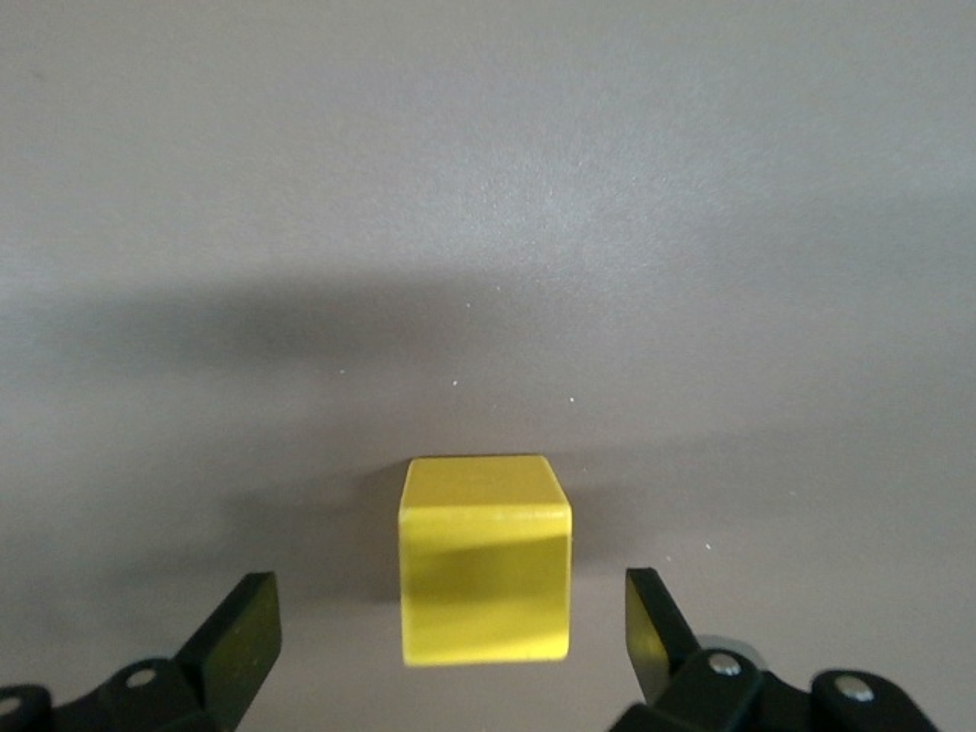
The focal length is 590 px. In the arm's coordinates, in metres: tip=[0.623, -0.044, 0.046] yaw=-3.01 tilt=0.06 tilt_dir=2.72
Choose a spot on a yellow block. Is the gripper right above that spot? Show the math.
Yellow block: at (485, 522)
Where the gripper would land: (453, 583)
Offset right in the image ≈ 0.009 m
Offset up in the image ≈ 0.018 m
Image right, in the arm's axes = (cos(yaw), sin(yaw)) = (cos(-3.01), sin(-3.01)) = (-0.991, -0.131)
Image up, in the arm's axes = (-sin(yaw), cos(yaw)) = (0.131, -0.991)
Move = offset right × image right + offset up × image up = 0.009 × (-0.991, -0.131) + 0.018 × (0.131, -0.991) = (-0.007, -0.019) m
Target = tip + move = (0.623, -0.044) + (-0.007, -0.019) = (0.616, -0.063) m
Distance to move = √((-0.007)² + (-0.019)²) = 0.02025 m
Lined up (within 0.02 m)? 0.02025 ≥ 0.02, so no
